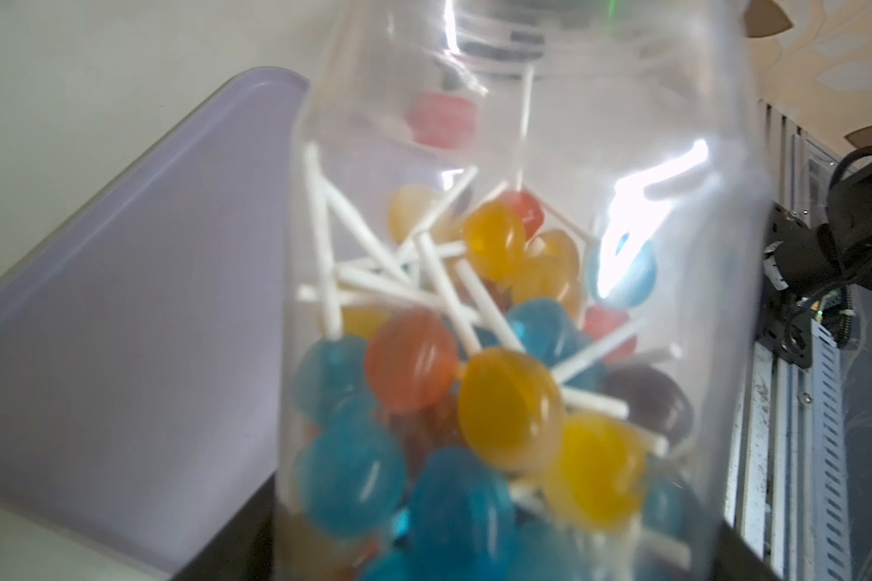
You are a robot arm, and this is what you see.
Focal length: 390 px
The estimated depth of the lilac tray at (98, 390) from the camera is 22.8cm.
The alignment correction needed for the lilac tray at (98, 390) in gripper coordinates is 22.0cm to the left and 8.8cm down.
